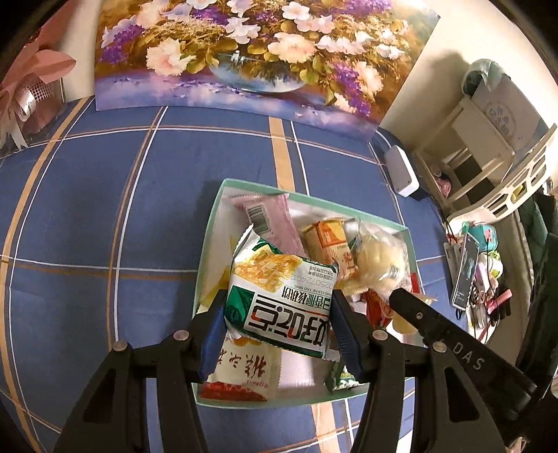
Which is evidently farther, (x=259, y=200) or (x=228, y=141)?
(x=228, y=141)

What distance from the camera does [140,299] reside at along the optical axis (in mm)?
174

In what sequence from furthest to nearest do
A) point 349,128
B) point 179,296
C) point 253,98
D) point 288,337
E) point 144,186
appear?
point 349,128 > point 253,98 > point 144,186 > point 179,296 > point 288,337

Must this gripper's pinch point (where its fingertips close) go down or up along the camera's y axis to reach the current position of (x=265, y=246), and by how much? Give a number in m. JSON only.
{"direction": "up", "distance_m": 0.030}

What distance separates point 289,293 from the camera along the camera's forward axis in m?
0.103

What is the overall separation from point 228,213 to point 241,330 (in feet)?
0.539

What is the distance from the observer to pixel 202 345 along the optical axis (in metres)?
0.067

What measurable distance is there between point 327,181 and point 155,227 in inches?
9.99

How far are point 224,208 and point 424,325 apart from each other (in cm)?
22.2

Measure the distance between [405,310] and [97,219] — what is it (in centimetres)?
32.4

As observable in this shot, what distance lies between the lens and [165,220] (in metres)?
0.216

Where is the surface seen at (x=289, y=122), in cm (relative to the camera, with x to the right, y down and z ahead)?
(2.1, -22.2, 36.3)

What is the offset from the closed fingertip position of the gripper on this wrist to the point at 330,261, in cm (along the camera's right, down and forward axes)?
(5.4, -1.2, 8.4)

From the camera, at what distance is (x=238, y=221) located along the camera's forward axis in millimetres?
237

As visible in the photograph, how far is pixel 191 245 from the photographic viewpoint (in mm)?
216

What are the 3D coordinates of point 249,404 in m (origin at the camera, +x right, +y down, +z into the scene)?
(-0.026, 0.147, 0.147)

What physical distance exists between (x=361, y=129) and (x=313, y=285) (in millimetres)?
422

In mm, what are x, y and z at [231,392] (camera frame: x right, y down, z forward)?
(-42, 141, 156)

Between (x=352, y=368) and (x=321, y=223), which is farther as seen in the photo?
(x=321, y=223)

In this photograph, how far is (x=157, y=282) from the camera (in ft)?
0.616

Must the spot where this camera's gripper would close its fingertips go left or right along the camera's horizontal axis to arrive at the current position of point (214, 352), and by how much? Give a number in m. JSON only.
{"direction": "left", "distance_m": 0.025}

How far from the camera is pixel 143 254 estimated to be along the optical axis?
0.193m

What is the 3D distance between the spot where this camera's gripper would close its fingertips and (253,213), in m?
0.109

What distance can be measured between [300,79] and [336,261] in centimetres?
31.2

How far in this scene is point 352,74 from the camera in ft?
0.945

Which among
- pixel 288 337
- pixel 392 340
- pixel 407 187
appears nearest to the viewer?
pixel 392 340

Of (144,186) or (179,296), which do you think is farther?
(144,186)
